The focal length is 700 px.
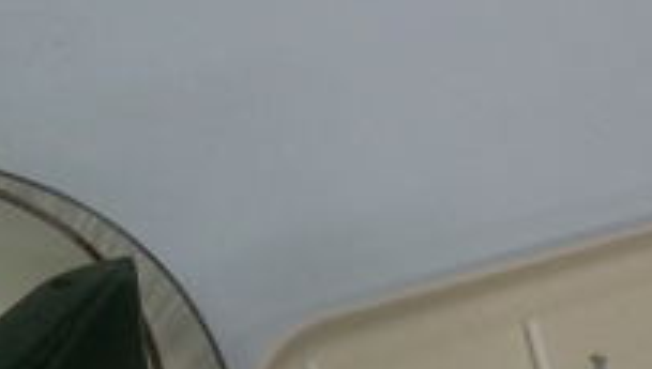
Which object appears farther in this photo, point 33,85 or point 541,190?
point 541,190

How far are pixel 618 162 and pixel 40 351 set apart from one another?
11.28 inches

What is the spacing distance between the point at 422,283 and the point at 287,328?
2.01 inches

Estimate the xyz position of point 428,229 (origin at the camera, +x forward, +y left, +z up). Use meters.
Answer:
(0.261, -0.039, -0.017)

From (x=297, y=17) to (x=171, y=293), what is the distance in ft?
0.54

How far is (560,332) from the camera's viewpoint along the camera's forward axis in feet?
0.80

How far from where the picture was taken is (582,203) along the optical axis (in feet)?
0.94

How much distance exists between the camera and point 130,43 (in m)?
0.28

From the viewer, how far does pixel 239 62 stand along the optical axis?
28.9 centimetres

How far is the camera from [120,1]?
294 mm

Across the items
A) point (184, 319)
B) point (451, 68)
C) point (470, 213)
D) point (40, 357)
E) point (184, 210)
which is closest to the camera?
point (40, 357)

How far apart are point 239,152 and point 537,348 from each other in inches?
5.07

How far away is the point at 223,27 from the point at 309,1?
45mm

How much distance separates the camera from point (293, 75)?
0.959 ft

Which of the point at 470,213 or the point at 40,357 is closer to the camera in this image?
the point at 40,357

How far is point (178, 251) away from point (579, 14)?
0.25 m

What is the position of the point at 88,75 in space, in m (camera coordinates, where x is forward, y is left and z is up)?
(0.268, 0.087, 0.040)

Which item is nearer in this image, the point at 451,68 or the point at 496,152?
the point at 496,152

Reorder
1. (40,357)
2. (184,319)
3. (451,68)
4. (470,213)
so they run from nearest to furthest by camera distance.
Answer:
1. (40,357)
2. (184,319)
3. (470,213)
4. (451,68)

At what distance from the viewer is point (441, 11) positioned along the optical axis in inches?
13.37

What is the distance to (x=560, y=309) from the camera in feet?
0.82

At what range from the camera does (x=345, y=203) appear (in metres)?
0.26

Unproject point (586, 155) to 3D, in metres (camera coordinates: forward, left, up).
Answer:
(0.305, -0.116, 0.013)
